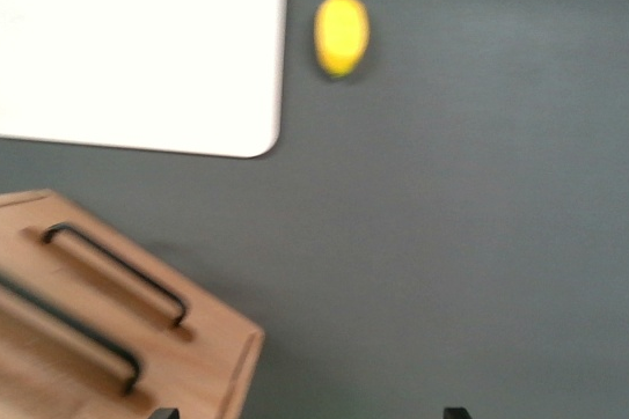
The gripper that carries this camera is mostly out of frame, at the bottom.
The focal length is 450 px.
What's the distance from the claw tips to the thin black bar handle at [64, 227]? Give it in centimeters. Roughly is fine. 43 cm.
